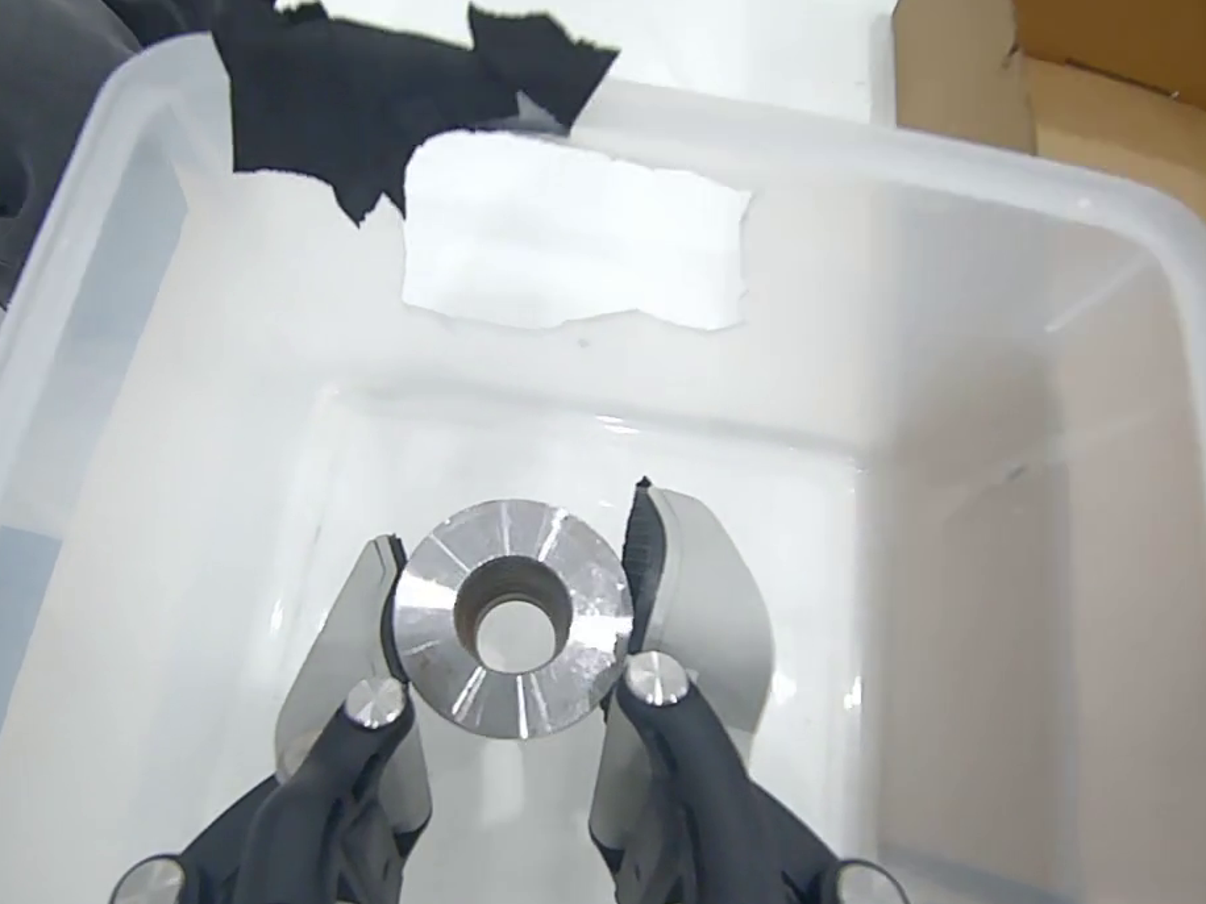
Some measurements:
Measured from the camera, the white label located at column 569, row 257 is 5 in away.
